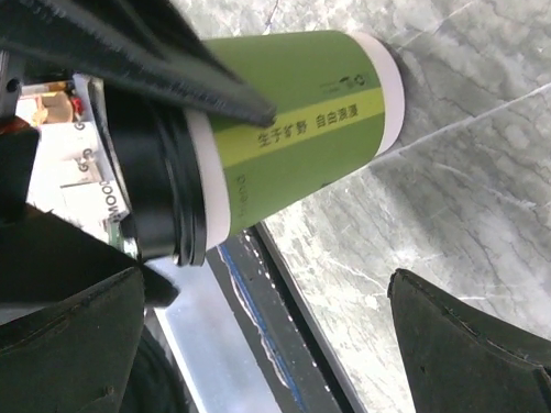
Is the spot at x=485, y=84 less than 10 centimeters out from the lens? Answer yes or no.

No

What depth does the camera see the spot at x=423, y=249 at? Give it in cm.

It's roughly 21.2 centimeters from the lens.

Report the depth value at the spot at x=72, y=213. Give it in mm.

Roughly 783 millimeters.

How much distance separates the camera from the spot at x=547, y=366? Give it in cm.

About 6.6 centimeters from the camera.

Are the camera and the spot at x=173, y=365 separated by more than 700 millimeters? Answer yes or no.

Yes

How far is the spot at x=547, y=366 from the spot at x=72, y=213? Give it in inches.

Approximately 32.5 inches.

